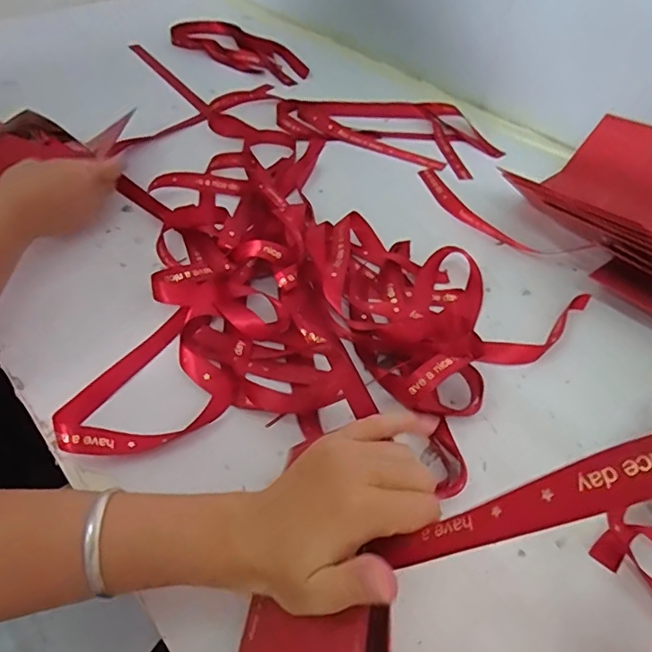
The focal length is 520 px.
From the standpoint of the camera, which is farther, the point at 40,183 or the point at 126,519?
the point at 40,183

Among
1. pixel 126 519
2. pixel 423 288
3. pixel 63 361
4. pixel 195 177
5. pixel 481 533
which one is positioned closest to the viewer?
pixel 481 533

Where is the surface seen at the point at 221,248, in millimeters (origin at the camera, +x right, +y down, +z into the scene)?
(-99, -73, 493)

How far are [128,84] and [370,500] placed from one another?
46.00 inches

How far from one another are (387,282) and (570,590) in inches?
11.23

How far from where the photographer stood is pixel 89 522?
0.275 m

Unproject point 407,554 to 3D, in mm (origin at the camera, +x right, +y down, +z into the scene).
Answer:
(38, 106, 240)

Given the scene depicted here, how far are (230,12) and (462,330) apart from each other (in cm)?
108.4

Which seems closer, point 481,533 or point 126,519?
point 481,533

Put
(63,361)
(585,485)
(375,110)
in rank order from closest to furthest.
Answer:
(585,485), (63,361), (375,110)

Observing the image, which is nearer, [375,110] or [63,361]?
[63,361]

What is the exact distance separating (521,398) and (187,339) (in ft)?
0.917

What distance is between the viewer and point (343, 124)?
2.381 feet

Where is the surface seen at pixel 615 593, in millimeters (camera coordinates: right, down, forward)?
(182, 168, 326)

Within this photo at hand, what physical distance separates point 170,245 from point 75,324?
120 mm

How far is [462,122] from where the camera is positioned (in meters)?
0.722

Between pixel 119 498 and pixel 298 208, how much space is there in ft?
1.099

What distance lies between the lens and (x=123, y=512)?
0.277 meters

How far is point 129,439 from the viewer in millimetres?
374

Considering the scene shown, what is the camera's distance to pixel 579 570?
1.095ft

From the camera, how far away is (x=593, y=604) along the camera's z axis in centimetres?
32.1

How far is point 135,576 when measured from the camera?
0.268m

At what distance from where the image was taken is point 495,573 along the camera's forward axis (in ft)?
1.074
